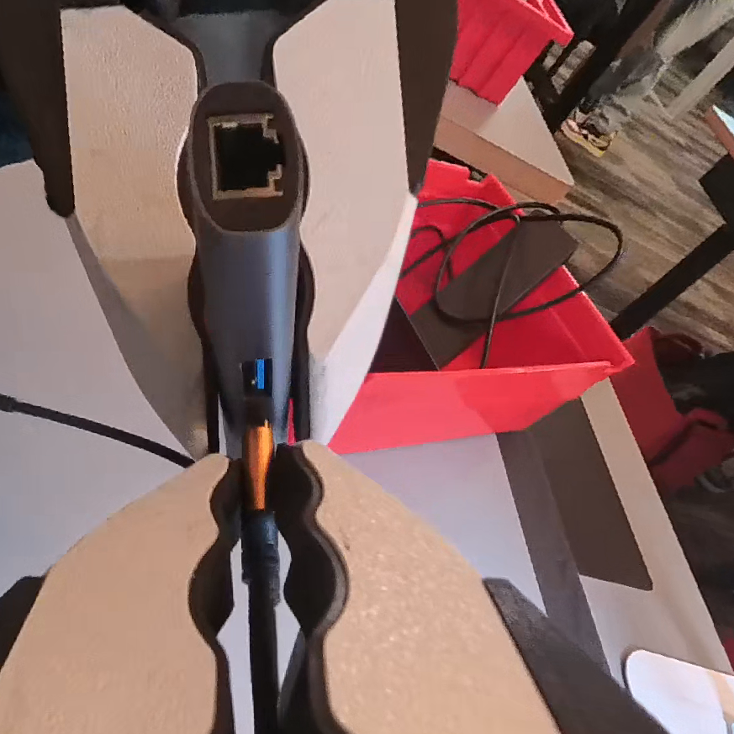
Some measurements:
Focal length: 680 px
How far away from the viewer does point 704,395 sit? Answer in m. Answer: Somewhere near 2.171 meters.
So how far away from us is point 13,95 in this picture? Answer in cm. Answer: 13.9 centimeters, roughly.
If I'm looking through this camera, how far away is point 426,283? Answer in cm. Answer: 63.5 centimeters.
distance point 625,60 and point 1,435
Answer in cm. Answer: Best guess: 413.7 centimeters.
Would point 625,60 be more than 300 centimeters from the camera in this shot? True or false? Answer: True
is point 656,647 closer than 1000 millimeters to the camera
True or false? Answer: True
